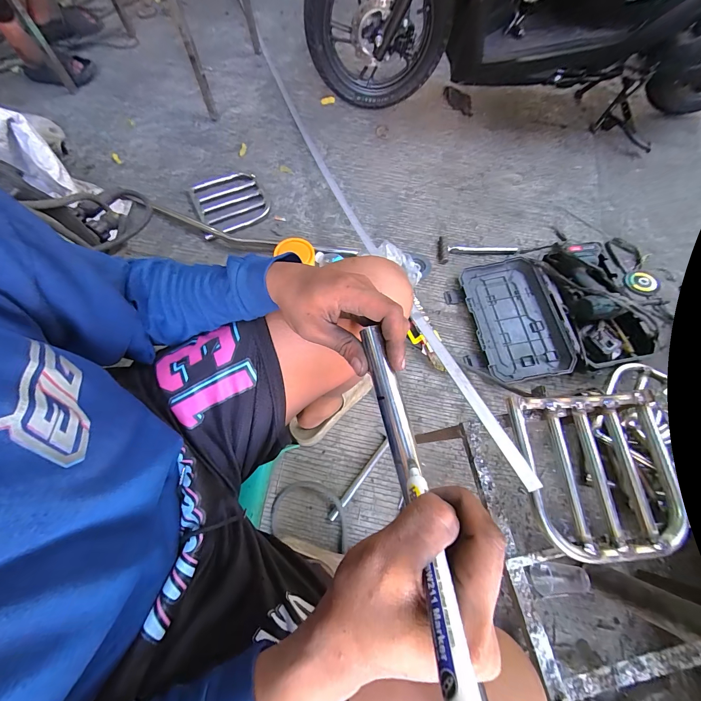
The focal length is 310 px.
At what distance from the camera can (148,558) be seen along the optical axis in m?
0.268

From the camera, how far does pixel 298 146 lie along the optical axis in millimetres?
1175

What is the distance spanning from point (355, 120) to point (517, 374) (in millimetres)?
1156

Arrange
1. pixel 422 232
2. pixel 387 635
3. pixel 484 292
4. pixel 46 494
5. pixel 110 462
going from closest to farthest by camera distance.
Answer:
pixel 387 635 < pixel 46 494 < pixel 110 462 < pixel 484 292 < pixel 422 232

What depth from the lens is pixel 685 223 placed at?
1.117 meters

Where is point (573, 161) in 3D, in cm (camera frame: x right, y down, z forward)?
(86.2, -73.3, 120.1)

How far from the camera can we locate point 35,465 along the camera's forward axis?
0.582 ft

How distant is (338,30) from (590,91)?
3.717 ft

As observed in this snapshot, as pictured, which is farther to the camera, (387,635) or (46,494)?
(46,494)

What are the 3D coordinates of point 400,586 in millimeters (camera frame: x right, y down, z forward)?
(25, 121, 158)

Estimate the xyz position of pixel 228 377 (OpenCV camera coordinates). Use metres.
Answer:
(-0.135, 0.030, 0.342)

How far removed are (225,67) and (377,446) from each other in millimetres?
1779

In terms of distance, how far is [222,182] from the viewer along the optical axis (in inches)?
42.23

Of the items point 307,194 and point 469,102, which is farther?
point 469,102

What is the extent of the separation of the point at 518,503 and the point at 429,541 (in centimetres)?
74.5

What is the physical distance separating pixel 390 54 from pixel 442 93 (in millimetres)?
348

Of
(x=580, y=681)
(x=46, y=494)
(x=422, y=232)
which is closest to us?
(x=46, y=494)

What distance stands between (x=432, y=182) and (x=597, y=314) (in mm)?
706

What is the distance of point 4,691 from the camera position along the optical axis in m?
0.153

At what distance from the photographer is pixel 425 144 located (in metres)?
1.225

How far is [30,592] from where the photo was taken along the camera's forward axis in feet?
0.563

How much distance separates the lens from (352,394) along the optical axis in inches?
30.40

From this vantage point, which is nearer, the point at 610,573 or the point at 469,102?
the point at 610,573
